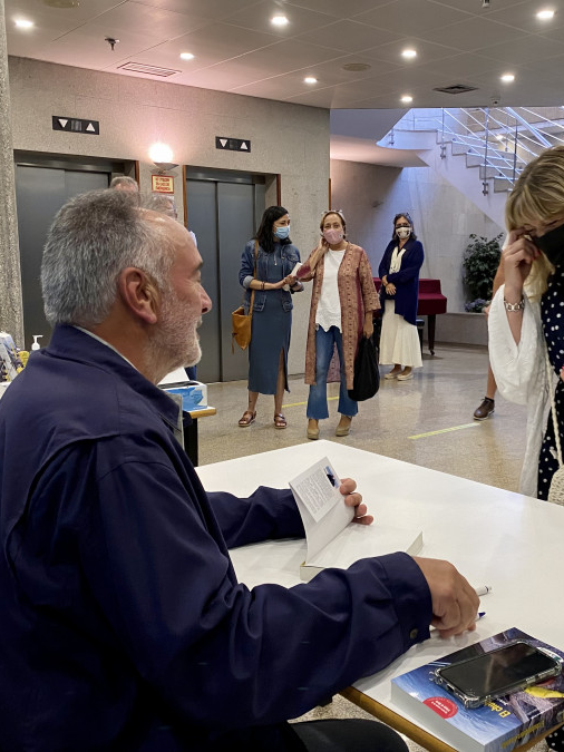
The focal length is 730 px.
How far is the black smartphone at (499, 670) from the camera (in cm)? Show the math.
Opposite edges: (448, 690), (549, 653)
Actual size across the line of sight ≈ 14.6 cm
Apparent size = sqrt((549 - 448)^2 + (690 - 653)^2) = 108 px
Depth = focal length * actual size / apparent size = 730 * 14.6 / 108 = 98.7 cm
